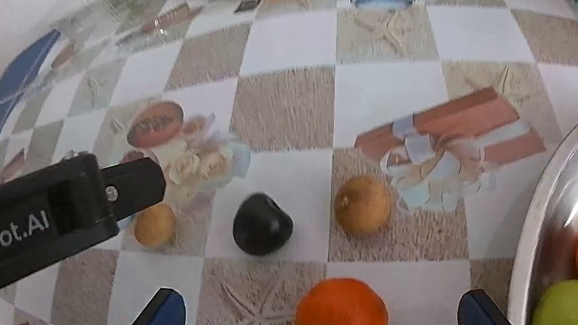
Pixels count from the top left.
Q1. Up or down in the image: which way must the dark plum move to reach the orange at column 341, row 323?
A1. down

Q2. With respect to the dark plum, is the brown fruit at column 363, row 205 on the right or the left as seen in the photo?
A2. right

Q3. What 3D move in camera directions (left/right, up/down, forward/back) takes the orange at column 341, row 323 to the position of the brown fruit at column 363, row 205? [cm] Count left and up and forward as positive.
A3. -1.1, 4.2, 2.3

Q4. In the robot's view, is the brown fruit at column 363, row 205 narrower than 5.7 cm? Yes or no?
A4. yes

